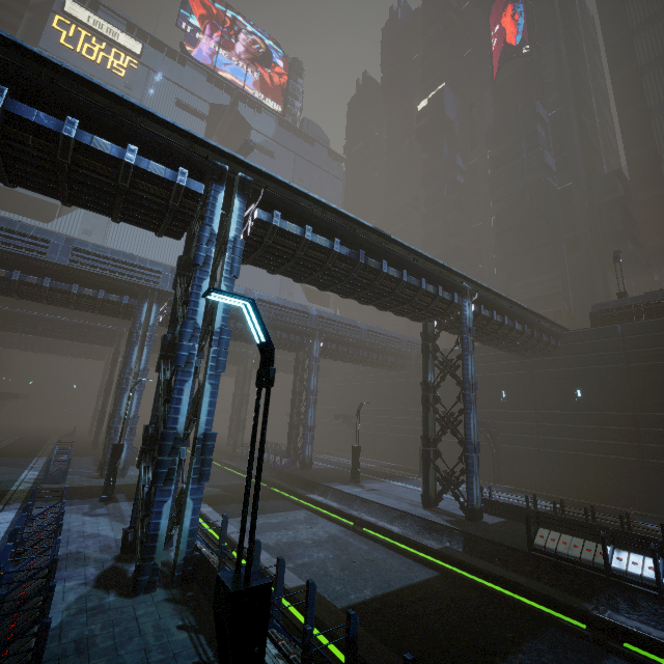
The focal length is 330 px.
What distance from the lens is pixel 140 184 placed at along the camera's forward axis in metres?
9.49

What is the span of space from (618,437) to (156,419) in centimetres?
2730

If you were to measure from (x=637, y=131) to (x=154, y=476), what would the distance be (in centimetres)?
5890

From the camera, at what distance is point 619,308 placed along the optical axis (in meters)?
23.8

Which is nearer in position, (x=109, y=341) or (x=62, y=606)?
(x=62, y=606)

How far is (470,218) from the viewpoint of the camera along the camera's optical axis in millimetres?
52719

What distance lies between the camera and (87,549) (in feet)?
32.9

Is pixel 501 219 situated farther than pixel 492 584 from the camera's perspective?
Yes

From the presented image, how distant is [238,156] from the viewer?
10445 millimetres

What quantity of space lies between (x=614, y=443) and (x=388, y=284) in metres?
19.9

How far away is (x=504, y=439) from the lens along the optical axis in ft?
90.5

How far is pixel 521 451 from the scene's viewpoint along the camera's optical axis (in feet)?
86.6

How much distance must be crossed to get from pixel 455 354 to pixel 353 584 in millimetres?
25334

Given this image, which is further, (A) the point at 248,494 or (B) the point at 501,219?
(B) the point at 501,219

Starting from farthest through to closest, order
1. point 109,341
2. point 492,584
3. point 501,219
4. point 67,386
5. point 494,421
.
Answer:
point 67,386 → point 501,219 → point 109,341 → point 494,421 → point 492,584

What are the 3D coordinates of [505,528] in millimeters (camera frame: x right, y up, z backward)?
(7856, -8887, -15008)

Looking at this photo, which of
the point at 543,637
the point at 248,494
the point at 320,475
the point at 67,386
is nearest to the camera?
the point at 248,494

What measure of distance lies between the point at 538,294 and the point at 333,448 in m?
33.4

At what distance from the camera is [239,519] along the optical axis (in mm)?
17359

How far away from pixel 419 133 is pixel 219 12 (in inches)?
1672

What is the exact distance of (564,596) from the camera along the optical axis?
32.4 ft

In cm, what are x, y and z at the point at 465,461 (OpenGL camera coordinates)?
(652, -632, -1623)

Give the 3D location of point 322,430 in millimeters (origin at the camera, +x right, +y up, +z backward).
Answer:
(-1423, -14157, -47938)
